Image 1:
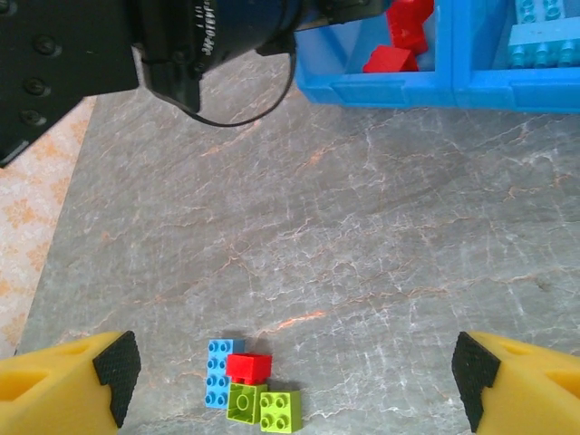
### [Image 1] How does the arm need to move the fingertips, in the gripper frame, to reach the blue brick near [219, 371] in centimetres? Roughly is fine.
Left 7 centimeters, then down 22 centimeters, then forward 18 centimeters.

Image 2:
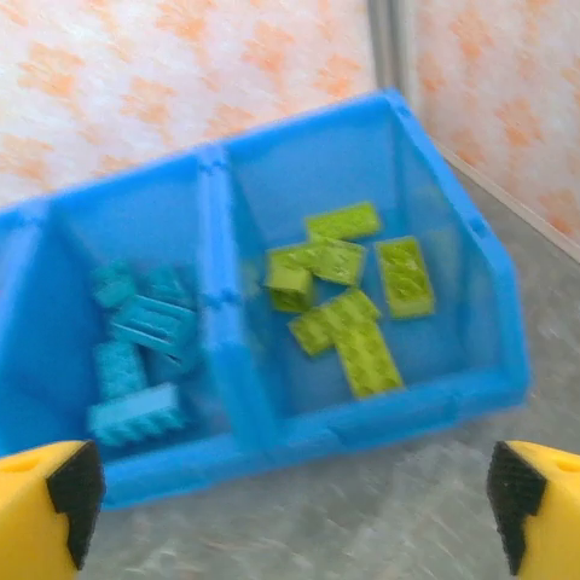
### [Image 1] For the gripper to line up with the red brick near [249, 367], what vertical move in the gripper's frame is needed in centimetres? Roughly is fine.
Down 19 centimeters.

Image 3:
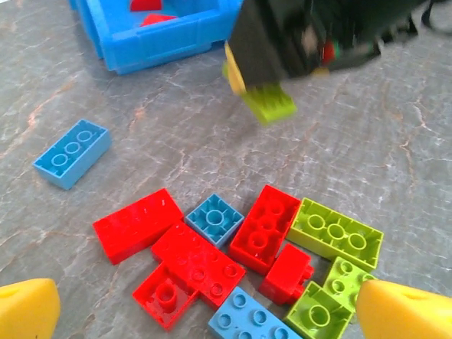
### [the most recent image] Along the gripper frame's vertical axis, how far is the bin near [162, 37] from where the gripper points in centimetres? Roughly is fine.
Up 7 centimeters.

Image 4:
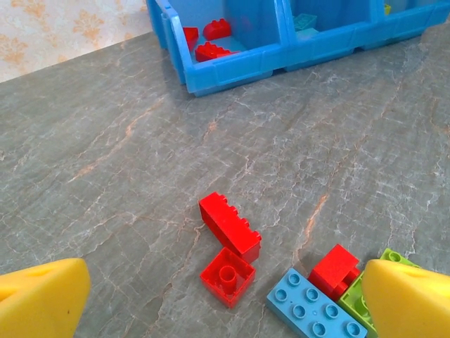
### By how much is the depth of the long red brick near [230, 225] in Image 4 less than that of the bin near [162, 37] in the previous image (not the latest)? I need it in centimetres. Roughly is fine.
10 centimeters.

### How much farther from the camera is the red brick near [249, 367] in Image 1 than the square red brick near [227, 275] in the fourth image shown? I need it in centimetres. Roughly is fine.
11 centimeters.

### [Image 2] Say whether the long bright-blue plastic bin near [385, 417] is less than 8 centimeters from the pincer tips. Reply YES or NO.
NO.

